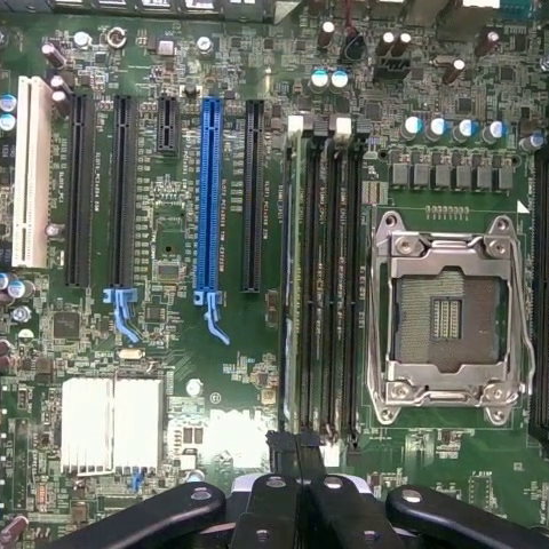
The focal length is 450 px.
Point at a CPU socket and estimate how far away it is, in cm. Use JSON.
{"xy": [447, 320], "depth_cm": 21.9}
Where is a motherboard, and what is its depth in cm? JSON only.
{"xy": [335, 223], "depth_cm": 21.8}
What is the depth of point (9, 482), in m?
0.213
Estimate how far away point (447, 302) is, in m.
0.218
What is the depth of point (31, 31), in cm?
21.5
